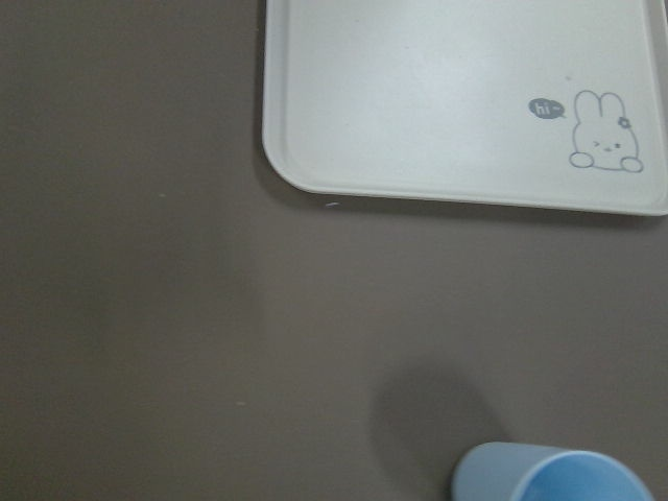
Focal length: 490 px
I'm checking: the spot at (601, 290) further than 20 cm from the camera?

yes

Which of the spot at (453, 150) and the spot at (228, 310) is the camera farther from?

the spot at (453, 150)

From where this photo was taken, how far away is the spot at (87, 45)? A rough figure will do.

30 cm

